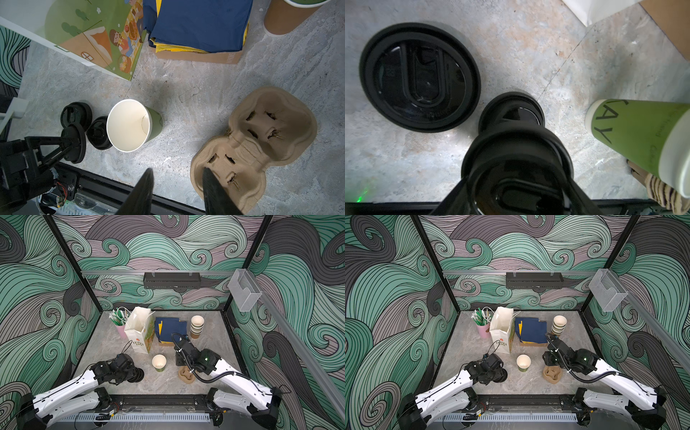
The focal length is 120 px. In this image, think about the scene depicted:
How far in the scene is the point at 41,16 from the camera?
157 mm

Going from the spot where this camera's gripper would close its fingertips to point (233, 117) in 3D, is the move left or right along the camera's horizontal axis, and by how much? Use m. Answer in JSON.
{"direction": "right", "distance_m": 0.099}

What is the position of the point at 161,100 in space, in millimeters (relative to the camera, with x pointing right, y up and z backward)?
(-42, 12, -323)

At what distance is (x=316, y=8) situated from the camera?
199 mm

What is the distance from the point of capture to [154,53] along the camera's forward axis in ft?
1.118

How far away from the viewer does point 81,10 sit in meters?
0.196

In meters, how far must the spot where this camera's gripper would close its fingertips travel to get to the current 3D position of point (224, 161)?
0.178

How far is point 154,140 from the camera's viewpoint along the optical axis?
315mm

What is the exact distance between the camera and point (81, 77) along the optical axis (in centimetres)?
39.6

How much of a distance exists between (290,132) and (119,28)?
15.11 inches

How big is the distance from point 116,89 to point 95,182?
0.254 m

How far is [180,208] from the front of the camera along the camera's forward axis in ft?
0.929

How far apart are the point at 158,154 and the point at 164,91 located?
0.502ft

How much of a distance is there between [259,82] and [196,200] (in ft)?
0.951

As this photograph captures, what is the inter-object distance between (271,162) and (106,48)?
35.8cm

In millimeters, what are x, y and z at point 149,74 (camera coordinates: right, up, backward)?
(-77, 81, -339)

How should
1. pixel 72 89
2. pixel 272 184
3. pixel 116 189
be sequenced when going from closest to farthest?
pixel 272 184 < pixel 116 189 < pixel 72 89

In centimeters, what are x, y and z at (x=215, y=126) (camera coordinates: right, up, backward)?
(8.9, -4.5, -28.5)

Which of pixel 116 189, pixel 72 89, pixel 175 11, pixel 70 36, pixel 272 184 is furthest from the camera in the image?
pixel 72 89

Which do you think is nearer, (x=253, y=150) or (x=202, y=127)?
(x=253, y=150)

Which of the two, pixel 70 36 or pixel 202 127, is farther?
pixel 202 127

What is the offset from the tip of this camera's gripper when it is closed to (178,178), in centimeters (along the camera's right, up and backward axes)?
(0.4, -11.3, -19.8)

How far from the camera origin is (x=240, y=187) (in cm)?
20.4

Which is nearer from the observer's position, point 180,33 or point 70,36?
point 70,36

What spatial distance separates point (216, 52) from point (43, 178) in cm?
54.6

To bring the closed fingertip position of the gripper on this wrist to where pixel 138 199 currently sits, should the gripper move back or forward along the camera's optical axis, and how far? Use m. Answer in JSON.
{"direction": "back", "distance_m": 0.034}

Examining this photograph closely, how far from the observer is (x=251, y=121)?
23.6cm
